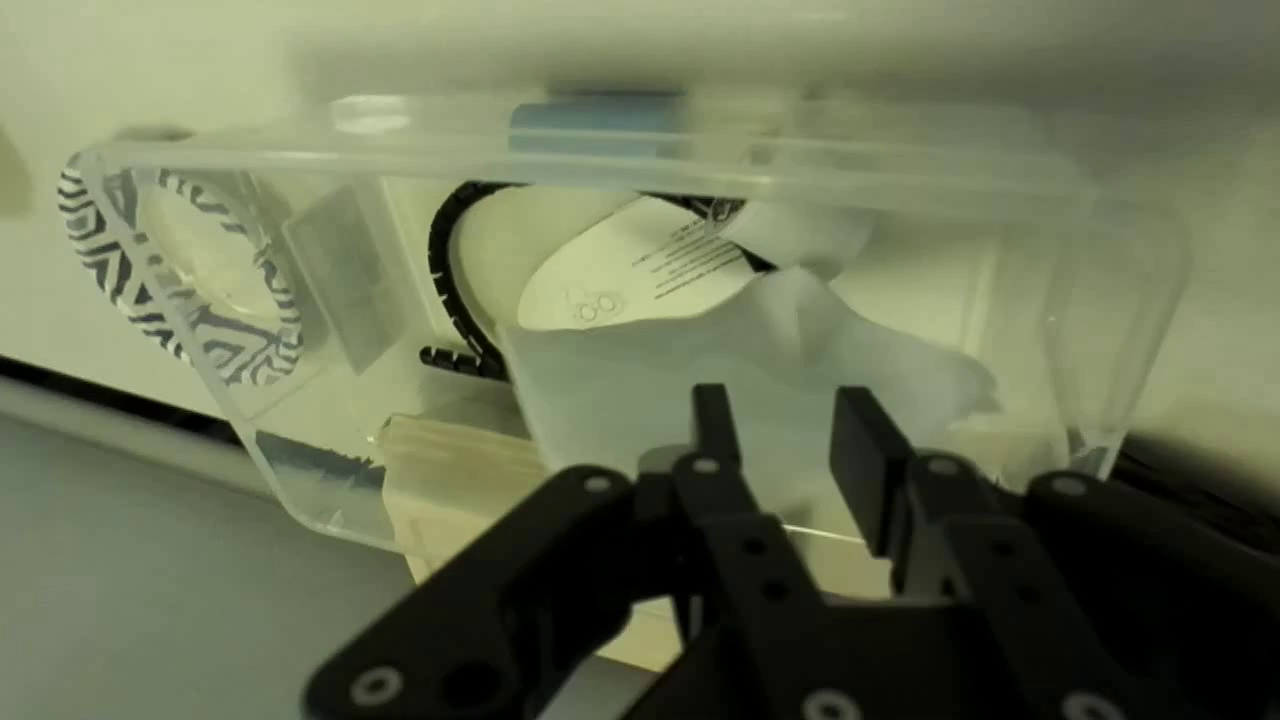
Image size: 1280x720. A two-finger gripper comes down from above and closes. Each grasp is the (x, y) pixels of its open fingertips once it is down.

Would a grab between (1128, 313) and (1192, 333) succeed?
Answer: Yes

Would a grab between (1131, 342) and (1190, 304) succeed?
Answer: No

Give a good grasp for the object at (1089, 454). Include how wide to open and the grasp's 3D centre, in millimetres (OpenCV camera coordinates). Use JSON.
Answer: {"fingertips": [[1078, 330], [1224, 362]], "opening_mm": 52, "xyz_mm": [195, -7, 283]}

